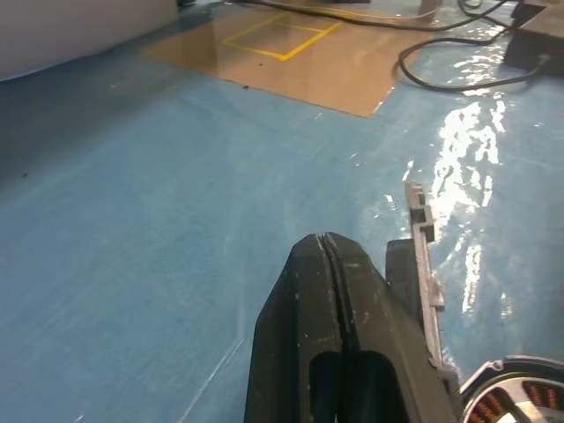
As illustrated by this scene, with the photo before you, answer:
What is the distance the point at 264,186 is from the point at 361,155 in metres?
0.094

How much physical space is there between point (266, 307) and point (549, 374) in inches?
5.61

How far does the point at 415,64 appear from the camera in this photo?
0.442 metres

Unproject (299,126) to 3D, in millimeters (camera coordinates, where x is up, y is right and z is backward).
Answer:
(88, 17, -335)

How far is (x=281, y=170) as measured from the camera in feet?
0.926

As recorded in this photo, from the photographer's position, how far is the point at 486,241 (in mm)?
230

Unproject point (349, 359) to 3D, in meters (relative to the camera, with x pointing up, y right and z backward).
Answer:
(-0.025, 0.012, -0.060)

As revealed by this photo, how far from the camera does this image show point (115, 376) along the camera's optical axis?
16.2 centimetres

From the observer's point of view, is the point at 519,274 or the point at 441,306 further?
the point at 519,274

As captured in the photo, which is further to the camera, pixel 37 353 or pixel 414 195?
pixel 37 353

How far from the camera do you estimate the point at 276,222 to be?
0.239m

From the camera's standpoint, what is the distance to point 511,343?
0.178 m

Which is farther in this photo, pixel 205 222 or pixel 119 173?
pixel 119 173

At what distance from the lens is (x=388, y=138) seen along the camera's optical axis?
320 millimetres

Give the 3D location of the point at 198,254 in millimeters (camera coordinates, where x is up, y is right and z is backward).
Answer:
(-24, -53, -217)

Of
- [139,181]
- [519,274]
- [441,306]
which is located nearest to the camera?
[441,306]

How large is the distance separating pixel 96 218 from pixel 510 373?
255 mm

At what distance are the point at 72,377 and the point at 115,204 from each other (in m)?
0.125

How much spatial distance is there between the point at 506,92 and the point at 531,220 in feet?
0.699

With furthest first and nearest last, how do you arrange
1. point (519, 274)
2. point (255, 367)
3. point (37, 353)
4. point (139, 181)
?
point (139, 181) > point (519, 274) > point (37, 353) > point (255, 367)

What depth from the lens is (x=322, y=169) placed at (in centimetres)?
28.4

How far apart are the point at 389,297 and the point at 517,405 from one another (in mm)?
114

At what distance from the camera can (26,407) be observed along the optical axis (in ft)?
0.497
